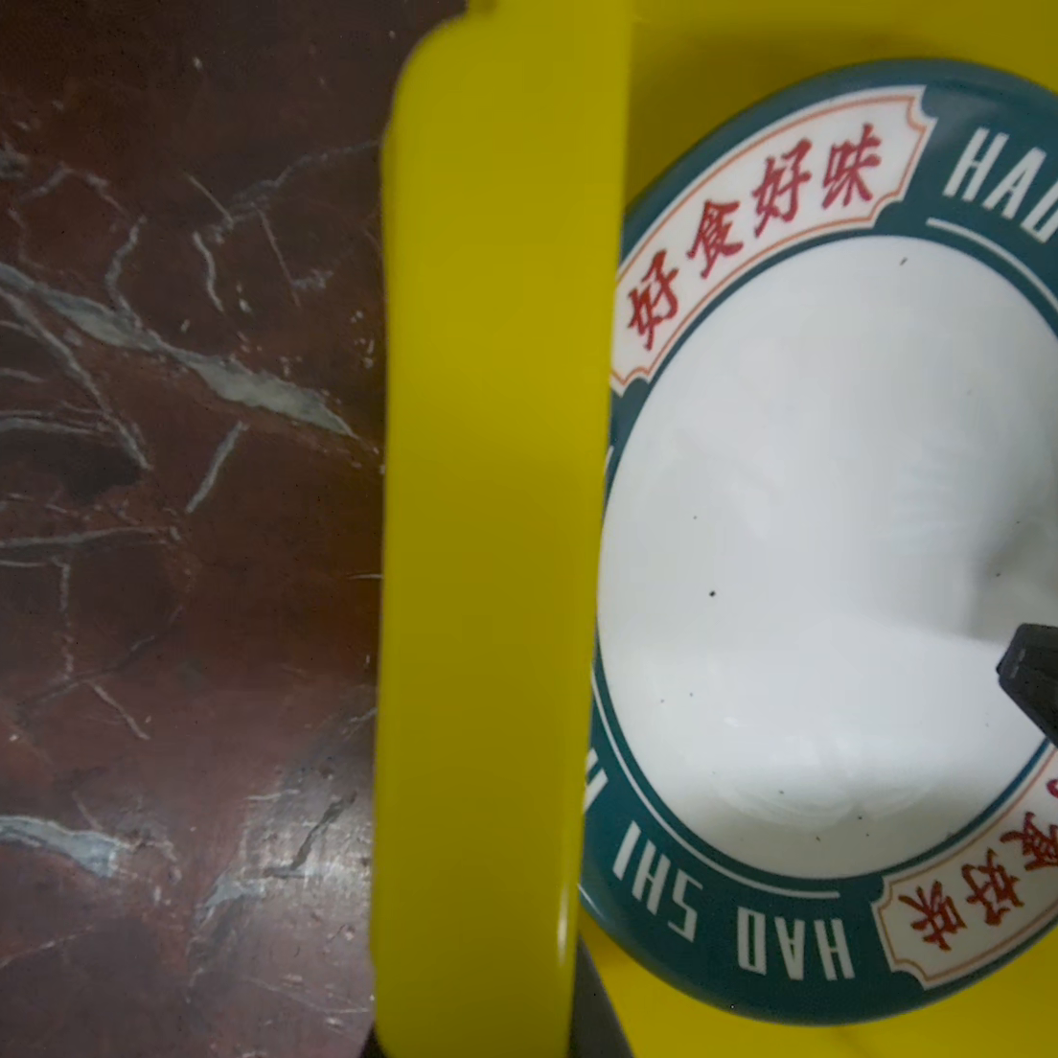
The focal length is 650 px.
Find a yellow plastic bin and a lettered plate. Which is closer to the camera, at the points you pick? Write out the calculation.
Yellow plastic bin: pixel (534, 61), depth ≈ 5.3 cm
Lettered plate: pixel (924, 441), depth ≈ 15.9 cm
Compare the depths: 5.3 < 15.9
Closer: yellow plastic bin
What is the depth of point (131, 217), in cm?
13.2
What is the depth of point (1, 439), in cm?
13.1
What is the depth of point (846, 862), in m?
0.166
